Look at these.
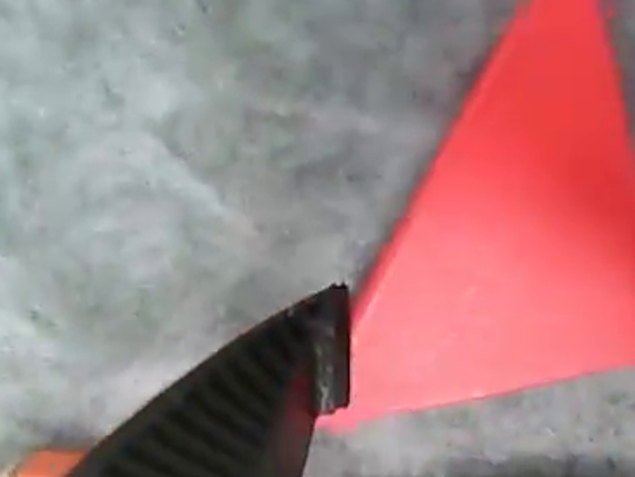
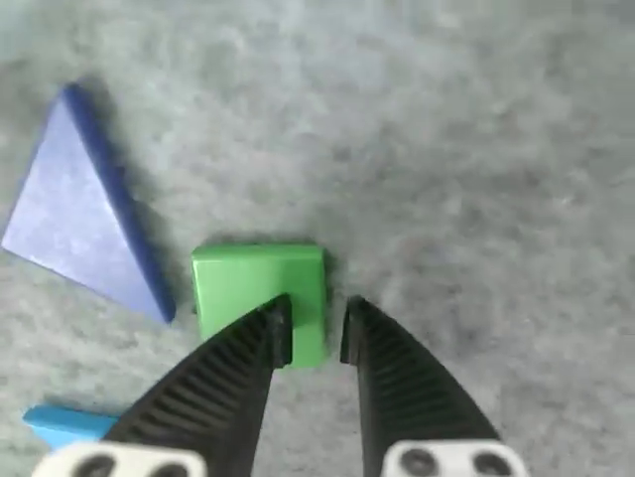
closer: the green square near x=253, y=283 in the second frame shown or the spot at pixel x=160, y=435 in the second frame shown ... The spot at pixel x=160, y=435 in the second frame shown.
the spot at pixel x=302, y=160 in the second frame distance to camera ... 11.4 centimetres.
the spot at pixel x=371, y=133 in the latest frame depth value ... 11.1 centimetres.
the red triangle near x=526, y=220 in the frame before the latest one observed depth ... 11.6 centimetres.
